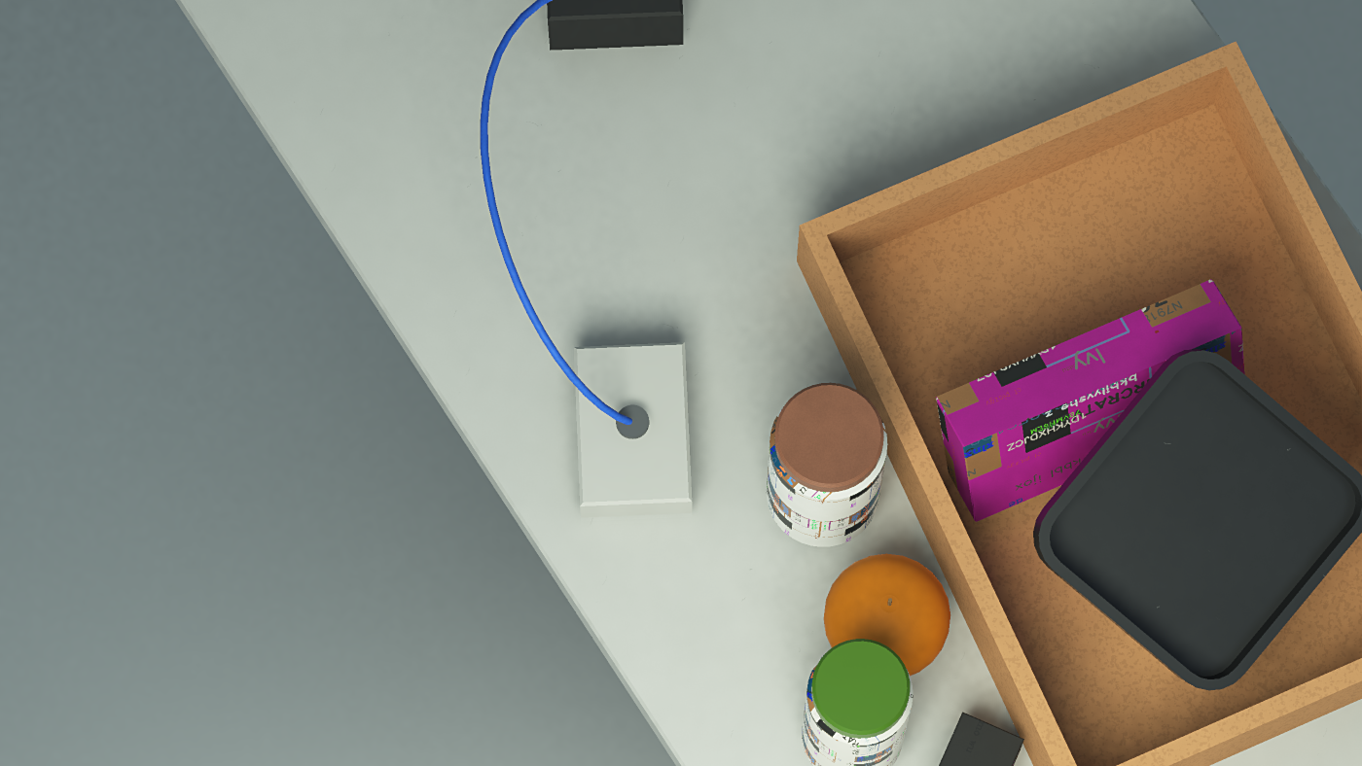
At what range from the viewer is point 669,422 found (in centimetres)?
287.6

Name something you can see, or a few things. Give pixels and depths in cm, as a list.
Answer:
- box [1069,398]: 281.3 cm

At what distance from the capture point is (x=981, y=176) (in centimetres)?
289.0

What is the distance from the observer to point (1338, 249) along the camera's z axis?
2.863 m

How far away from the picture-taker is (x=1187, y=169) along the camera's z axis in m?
2.953

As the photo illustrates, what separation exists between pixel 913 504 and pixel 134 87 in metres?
1.096

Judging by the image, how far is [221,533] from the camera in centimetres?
365.4

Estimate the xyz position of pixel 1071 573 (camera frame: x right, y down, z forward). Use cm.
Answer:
(23.5, 11.5, 278.5)

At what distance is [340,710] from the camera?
3615 mm

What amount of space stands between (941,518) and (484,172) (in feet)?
1.145

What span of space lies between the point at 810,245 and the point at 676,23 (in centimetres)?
18.2

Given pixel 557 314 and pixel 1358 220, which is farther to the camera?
pixel 1358 220

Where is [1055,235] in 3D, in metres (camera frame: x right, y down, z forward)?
(0.238, -0.094, 2.940)

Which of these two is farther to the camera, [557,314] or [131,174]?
[131,174]

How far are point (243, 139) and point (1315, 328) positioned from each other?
3.694ft

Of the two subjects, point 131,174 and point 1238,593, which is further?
point 131,174

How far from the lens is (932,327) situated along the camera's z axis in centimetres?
292.4

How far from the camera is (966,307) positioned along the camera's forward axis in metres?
2.928
